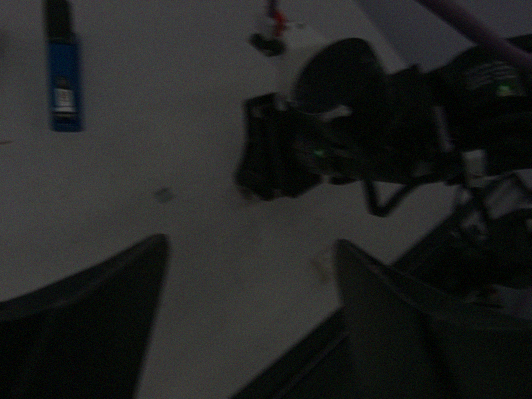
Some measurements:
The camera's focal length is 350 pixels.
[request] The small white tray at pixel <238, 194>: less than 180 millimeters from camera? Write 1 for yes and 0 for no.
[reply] 0
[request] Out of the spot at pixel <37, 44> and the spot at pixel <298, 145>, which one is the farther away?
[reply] The spot at pixel <37, 44> is further away.
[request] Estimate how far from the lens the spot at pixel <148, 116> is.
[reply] The depth is 440 millimeters.
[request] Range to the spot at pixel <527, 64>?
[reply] Roughly 176 millimeters.
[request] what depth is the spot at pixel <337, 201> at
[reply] The spot at pixel <337, 201> sits about 501 millimeters away.
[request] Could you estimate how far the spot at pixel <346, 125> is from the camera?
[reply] I'd say 219 millimeters.
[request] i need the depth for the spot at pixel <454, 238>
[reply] Around 553 millimeters.
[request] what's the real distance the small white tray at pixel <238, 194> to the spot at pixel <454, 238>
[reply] My estimate is 358 millimeters.
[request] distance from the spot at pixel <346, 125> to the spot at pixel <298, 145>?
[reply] About 91 millimeters.
